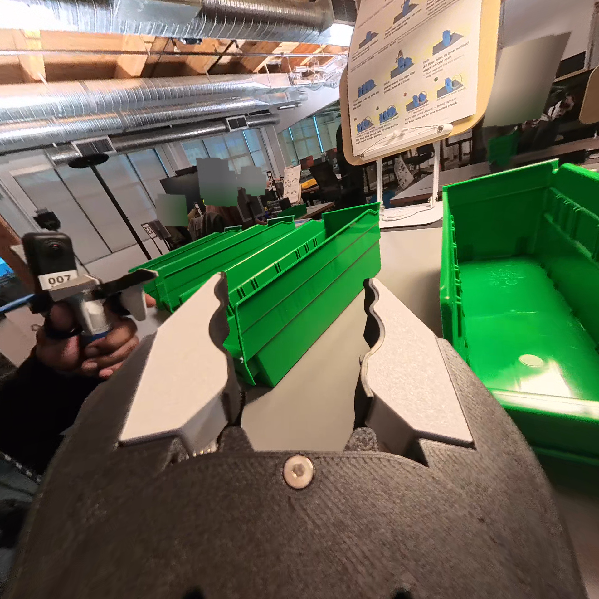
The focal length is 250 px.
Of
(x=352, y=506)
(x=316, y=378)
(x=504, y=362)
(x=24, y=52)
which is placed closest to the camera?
(x=352, y=506)

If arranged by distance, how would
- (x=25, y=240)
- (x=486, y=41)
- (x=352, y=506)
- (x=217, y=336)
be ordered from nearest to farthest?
(x=352, y=506) < (x=217, y=336) < (x=25, y=240) < (x=486, y=41)

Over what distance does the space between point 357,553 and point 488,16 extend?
2.331 ft

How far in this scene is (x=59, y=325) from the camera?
27.2 cm

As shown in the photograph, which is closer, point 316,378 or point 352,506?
point 352,506

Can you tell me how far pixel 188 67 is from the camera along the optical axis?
186.64 inches

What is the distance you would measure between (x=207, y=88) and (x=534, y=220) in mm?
6084

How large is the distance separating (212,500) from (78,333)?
13.56 inches

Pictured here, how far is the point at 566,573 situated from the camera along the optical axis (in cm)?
4.3

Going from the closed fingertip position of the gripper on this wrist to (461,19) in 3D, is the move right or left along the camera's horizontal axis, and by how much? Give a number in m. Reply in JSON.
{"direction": "right", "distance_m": 0.287}

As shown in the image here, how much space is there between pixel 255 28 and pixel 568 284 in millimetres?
4121

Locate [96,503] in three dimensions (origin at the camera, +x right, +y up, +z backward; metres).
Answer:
(-0.039, -0.039, -0.049)

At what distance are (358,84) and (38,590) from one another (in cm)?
82.6

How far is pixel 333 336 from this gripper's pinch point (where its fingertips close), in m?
0.156

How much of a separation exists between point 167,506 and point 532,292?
1.080ft

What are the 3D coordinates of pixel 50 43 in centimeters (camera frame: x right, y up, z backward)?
(-307.3, 315.8, -310.0)

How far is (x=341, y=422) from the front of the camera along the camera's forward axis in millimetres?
193

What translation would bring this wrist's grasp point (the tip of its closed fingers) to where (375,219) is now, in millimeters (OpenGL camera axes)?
(110, 99, -207)

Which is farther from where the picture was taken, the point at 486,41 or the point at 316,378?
the point at 486,41

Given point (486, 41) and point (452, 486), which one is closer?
point (452, 486)

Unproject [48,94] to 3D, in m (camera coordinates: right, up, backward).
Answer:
(-3.324, 2.708, -3.328)

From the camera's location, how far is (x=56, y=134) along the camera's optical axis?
3.950 metres

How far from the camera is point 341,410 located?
203 mm

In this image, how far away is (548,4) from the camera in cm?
386.7

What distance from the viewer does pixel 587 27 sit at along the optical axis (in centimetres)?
376.0

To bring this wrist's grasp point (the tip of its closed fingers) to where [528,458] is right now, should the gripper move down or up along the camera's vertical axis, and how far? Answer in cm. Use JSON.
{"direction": "down", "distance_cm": 5.1}

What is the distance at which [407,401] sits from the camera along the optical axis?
2.73 inches
